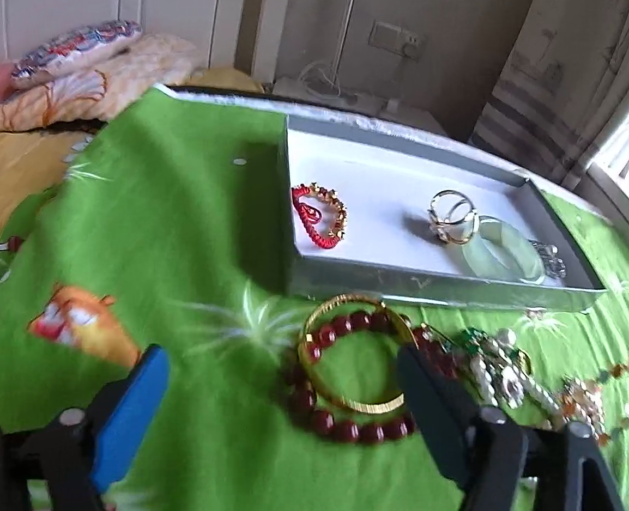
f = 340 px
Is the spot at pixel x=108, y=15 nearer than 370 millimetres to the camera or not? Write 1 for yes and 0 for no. 0
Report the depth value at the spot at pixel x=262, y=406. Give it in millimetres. around 132 millimetres
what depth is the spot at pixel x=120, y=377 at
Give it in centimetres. around 11.9 centimetres
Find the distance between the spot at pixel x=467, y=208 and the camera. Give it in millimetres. around 264 millimetres
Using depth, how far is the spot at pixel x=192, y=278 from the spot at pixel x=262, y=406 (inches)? around 3.0 inches
